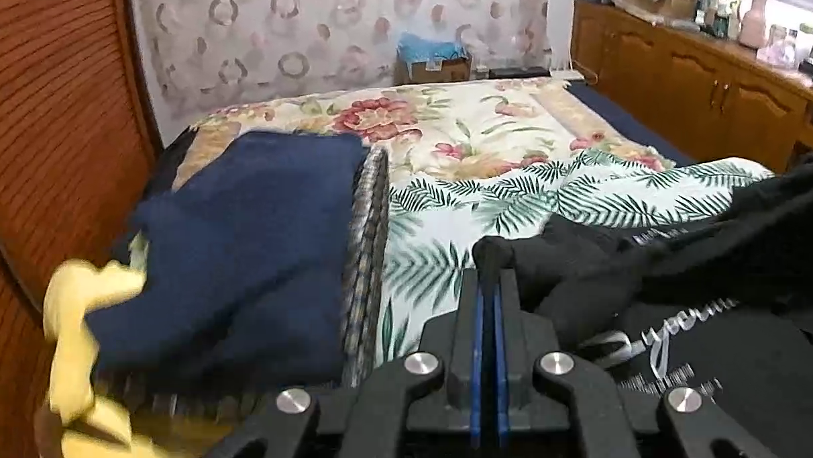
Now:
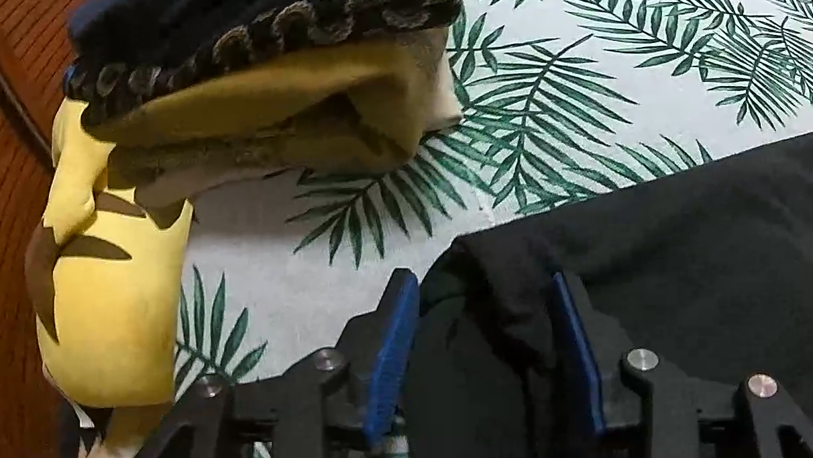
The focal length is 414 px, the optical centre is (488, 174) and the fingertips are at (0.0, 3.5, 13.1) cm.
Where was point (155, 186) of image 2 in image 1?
[165, 437]
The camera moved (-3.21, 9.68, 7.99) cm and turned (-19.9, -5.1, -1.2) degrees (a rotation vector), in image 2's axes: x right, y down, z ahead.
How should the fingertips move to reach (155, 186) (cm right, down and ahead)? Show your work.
Match in image 1: (165, 437)
Lens distortion: too large to triangulate
Depth by eye ≈ 14.2 cm
Right of the camera ≈ -15.1 cm
Down from the camera ≈ 0.5 cm
Offset = (right, down, depth) − fingertips = (-15.1, 0.5, 14.2) − (0.0, 3.5, 13.1) = (-15.1, -3.0, 1.1) cm
Between the fingers? no
